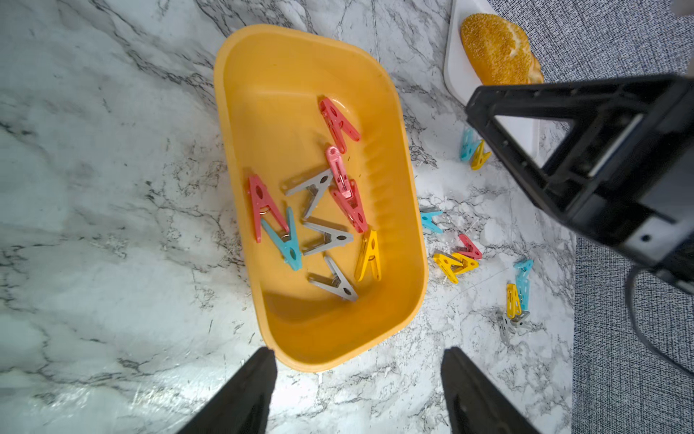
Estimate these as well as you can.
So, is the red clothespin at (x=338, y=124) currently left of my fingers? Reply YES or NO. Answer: YES
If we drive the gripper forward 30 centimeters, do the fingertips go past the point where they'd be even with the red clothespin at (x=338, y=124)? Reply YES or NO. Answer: YES
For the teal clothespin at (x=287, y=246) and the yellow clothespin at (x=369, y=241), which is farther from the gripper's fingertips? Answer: yellow clothespin
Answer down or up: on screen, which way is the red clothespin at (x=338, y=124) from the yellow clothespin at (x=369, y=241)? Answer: up
